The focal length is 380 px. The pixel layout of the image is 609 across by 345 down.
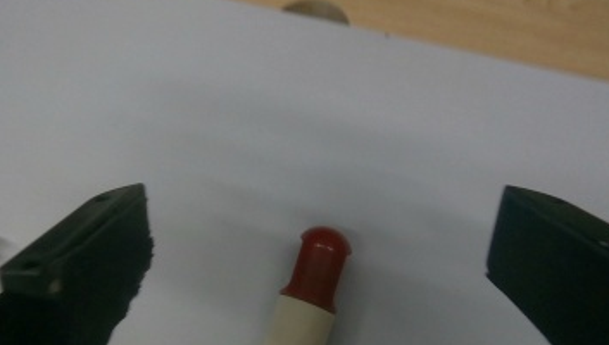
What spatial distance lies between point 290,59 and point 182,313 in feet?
0.481

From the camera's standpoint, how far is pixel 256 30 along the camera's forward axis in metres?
0.226

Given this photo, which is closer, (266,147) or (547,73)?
(266,147)

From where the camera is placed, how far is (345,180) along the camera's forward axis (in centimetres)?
18.7

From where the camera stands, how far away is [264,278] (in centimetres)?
16.5

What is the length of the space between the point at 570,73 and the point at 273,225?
0.695 feet

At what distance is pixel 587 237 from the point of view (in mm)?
69

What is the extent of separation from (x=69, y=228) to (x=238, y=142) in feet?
0.428

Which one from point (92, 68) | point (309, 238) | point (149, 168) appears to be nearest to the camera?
point (309, 238)

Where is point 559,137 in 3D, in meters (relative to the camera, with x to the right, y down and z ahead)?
(0.132, -0.018, 0.203)

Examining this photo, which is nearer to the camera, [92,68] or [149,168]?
[149,168]

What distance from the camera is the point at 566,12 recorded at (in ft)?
0.877

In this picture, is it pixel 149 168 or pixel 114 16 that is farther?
pixel 114 16

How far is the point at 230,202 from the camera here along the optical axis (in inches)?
7.07

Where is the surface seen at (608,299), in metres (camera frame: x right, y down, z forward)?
(0.050, 0.021, 0.065)

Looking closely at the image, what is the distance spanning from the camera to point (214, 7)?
233 millimetres

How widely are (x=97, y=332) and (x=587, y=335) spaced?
88mm

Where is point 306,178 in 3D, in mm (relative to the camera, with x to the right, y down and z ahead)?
(0, 3, 187)

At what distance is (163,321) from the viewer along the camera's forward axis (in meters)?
0.155

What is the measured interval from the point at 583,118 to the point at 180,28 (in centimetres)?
23.2

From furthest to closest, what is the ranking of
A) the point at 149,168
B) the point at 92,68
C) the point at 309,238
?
the point at 92,68 > the point at 149,168 > the point at 309,238

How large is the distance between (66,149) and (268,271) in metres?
0.124

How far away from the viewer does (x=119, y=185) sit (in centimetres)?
18.0
